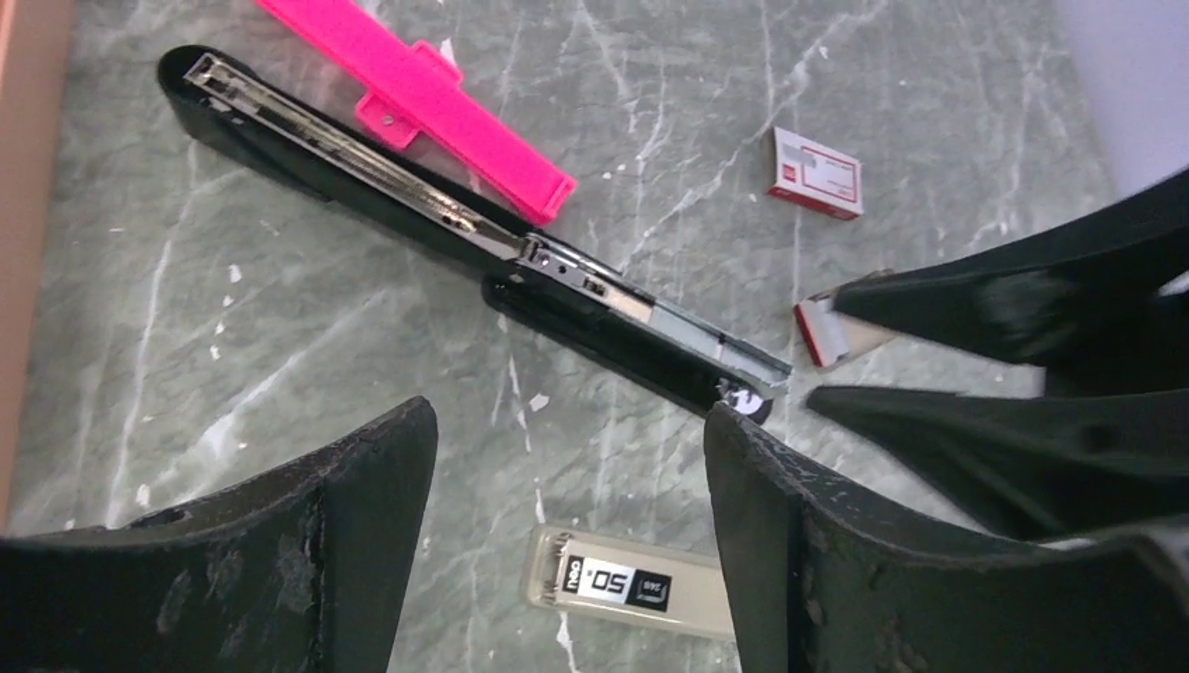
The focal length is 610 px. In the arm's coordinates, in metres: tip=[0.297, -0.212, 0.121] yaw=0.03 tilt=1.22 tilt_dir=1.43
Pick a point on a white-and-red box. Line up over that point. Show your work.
White-and-red box: at (819, 174)
Going straight down, the gripper lands at: (457, 452)
Gap right in the image ≈ 0.197 m
Gap up in the image ≈ 0.173 m
Image right, in the arm's axes = (cos(yaw), sin(yaw)) = (cos(0.03), sin(0.03)) = (1.000, 0.030)
Image up, in the arm's axes = (-sin(yaw), cos(yaw)) = (-0.030, 1.000)
Move = gap right × image right + gap up × image up = 0.197 × (1.000, 0.030) + 0.173 × (-0.030, 1.000) = (0.192, 0.179) m
New position = tip + move = (0.297, -0.212) + (0.192, 0.179) = (0.489, -0.033) m
Length of the move = √(0.192² + 0.179²) = 0.262 m
Already lined up (within 0.02 m)? 0.262 ≥ 0.02, so no
